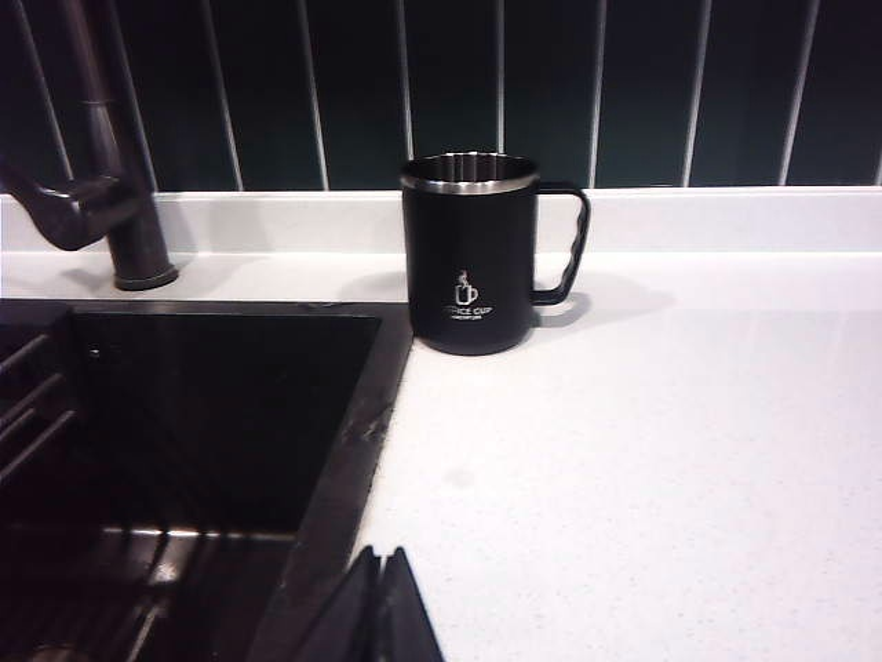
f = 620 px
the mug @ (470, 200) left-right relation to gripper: right
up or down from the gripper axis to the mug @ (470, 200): down
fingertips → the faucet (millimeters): 447
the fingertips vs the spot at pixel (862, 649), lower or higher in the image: higher
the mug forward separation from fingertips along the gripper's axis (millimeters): 280
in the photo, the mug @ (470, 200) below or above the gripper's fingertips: above
